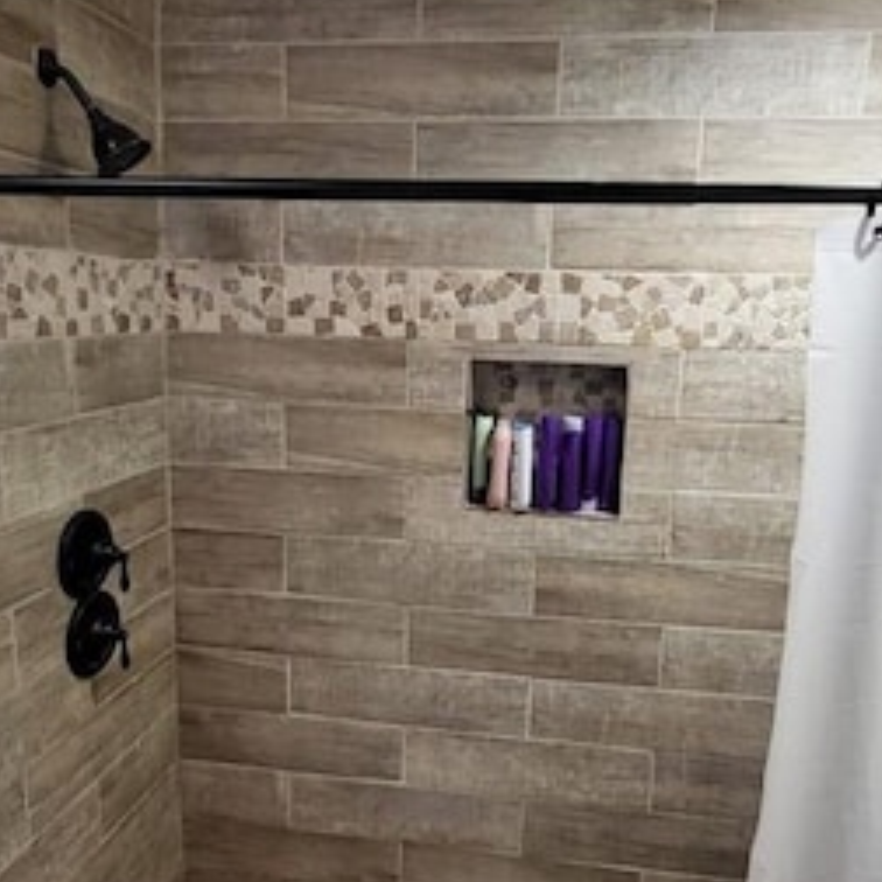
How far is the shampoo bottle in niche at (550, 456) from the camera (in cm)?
170.8
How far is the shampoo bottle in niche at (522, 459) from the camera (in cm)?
171.2
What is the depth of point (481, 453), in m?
1.73
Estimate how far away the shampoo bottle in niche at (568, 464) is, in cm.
169.8
